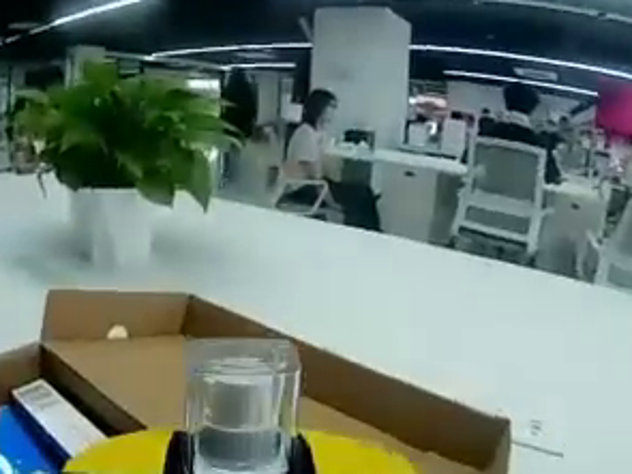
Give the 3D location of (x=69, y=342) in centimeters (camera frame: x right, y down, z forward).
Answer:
(-17.9, 8.0, 29.3)

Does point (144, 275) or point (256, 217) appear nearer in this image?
point (144, 275)

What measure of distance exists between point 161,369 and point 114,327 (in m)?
0.065

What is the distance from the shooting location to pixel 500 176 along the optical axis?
2319 mm

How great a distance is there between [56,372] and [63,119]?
0.467 m

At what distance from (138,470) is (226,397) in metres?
0.028

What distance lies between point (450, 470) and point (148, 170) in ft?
1.869

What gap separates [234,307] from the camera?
59.9 centimetres

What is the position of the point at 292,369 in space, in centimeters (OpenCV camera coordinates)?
(-0.5, 3.2, 10.8)

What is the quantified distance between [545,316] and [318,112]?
2608 mm

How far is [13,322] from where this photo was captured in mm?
448

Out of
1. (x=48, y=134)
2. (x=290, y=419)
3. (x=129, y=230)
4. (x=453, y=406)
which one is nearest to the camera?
(x=290, y=419)

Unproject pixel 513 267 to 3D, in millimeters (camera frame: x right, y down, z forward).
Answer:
(442, 65, 937)

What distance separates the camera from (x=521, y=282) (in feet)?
2.750

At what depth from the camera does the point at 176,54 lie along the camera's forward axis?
4284 millimetres

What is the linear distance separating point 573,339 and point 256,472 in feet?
2.131

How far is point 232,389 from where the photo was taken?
0.100 m

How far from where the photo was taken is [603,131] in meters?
2.653

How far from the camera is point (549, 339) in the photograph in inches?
23.25

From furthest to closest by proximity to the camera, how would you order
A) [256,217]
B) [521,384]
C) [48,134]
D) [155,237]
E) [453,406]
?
[256,217]
[155,237]
[48,134]
[521,384]
[453,406]

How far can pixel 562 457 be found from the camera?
1.128 ft

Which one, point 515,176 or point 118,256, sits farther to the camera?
point 515,176

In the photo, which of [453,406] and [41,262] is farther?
[41,262]
